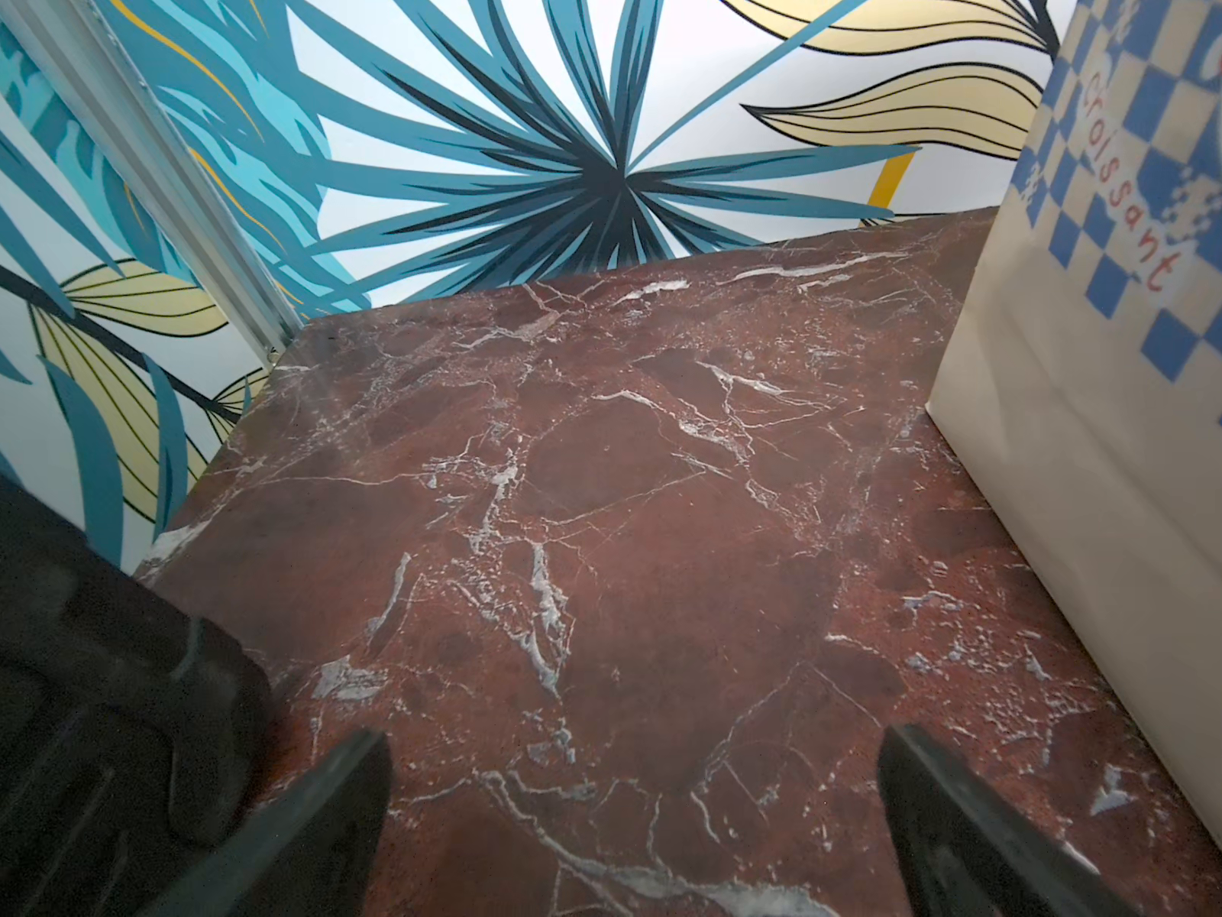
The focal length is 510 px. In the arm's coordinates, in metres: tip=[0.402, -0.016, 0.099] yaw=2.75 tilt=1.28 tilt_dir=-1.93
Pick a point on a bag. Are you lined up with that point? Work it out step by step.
Bag: pixel (1150, 396)
Where the gripper would land if lowered straight down: (665, 855)
Offset right in the image ~ 0.129 m
Offset up in the image ~ 0.065 m
Image right, in the arm's axes = (cos(yaw), sin(yaw)) = (cos(2.75), sin(2.75)) = (-0.924, 0.382)
Image up, in the arm's axes = (-sin(yaw), cos(yaw)) = (-0.382, -0.924)
Move = offset right * image right + offset up * image up = 0.129 * (-0.924, 0.382) + 0.065 * (-0.382, -0.924) = (-0.144, -0.011) m
Target = tip + move = (0.402, -0.016) + (-0.144, -0.011) = (0.258, -0.027) m
Length of the move = sqrt((-0.144)**2 + (-0.011)**2) = 0.144 m
Lined up (within 0.02 m)? 0.144 >= 0.02, so no
